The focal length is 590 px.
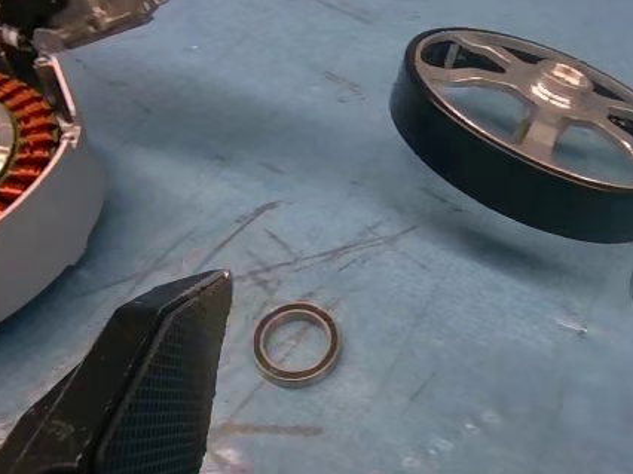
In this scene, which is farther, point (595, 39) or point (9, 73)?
point (595, 39)

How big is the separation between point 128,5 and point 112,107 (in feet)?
0.20

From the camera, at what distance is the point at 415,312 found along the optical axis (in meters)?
0.15

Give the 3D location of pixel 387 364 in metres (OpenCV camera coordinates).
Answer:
(0.017, 0.031, 0.141)

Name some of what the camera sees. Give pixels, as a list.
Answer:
- small thin metal ring (296, 343)

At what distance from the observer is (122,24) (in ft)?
0.49

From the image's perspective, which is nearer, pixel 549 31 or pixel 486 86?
pixel 486 86

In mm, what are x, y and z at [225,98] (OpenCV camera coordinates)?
(-32, -48, 205)

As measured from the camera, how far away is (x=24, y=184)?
143mm

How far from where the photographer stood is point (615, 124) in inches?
6.47

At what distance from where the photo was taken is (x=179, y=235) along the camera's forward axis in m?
0.17

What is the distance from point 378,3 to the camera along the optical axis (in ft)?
0.81

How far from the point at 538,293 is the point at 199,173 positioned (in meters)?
0.10

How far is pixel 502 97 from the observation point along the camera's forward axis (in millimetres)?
205

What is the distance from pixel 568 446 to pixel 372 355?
0.05m

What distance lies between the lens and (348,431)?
0.13 metres

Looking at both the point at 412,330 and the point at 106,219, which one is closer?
the point at 412,330

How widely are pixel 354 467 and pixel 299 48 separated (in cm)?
16.0
